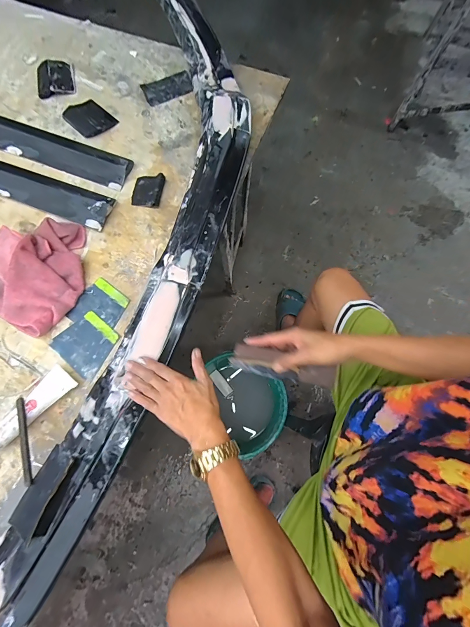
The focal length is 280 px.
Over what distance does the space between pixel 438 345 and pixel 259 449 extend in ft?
1.769

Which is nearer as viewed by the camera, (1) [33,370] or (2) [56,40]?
(1) [33,370]

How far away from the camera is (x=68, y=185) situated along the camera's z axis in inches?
23.91

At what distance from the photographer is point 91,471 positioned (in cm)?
43.9

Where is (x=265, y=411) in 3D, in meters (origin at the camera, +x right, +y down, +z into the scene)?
(0.100, 0.326, 0.947)

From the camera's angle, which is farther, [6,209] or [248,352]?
[6,209]

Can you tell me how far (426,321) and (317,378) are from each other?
3.018 ft

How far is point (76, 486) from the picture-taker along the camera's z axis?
42.8cm

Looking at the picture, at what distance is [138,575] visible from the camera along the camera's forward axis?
88.5cm

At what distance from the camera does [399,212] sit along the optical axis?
4.136ft

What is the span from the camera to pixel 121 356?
490mm

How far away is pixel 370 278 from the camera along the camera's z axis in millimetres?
1171

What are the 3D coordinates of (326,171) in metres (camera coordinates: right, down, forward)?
(0.434, -0.666, 1.343)

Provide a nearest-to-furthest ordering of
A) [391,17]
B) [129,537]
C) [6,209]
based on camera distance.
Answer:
[6,209] < [129,537] < [391,17]

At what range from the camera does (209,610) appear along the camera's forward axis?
0.486 meters

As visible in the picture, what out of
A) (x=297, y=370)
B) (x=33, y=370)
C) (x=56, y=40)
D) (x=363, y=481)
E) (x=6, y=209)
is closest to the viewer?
(x=363, y=481)

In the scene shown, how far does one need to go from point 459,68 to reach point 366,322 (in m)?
1.758

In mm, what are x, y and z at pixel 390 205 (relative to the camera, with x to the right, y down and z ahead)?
(700, -487, 1283)

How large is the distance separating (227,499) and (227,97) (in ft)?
2.434

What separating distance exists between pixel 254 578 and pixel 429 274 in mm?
1255

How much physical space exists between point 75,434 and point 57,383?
0.106 m

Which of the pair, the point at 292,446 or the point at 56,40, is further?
the point at 292,446

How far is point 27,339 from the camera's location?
54.3cm
